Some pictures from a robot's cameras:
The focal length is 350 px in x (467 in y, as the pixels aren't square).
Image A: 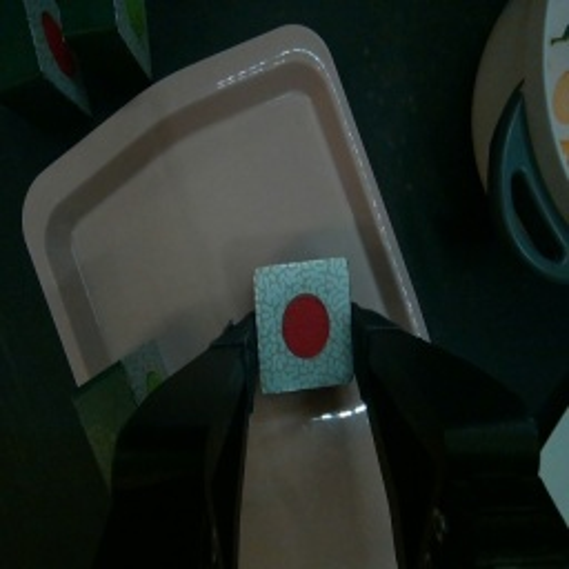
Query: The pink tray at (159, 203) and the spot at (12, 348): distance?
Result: 7.9 centimetres
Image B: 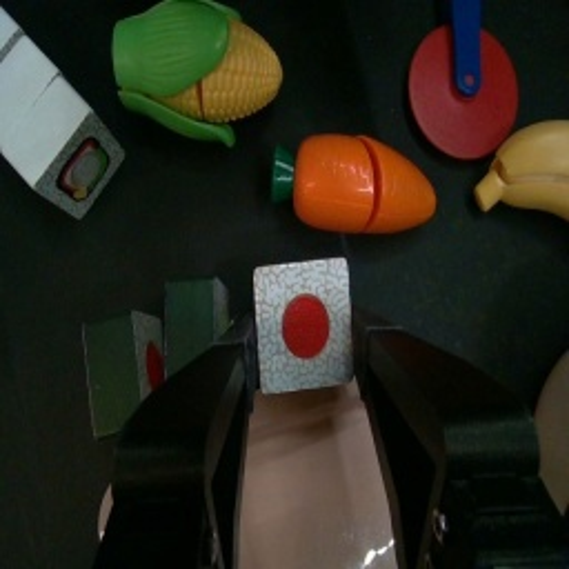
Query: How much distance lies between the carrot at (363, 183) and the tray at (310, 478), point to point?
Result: 10.2 centimetres
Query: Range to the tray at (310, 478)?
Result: 15.9 centimetres
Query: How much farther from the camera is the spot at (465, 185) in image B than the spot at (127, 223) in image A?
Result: 2.7 centimetres
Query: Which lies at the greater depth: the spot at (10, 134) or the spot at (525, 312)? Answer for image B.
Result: the spot at (525, 312)
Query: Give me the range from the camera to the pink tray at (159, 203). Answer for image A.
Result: 15.1 centimetres
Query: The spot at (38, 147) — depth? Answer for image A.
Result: 15.0 centimetres
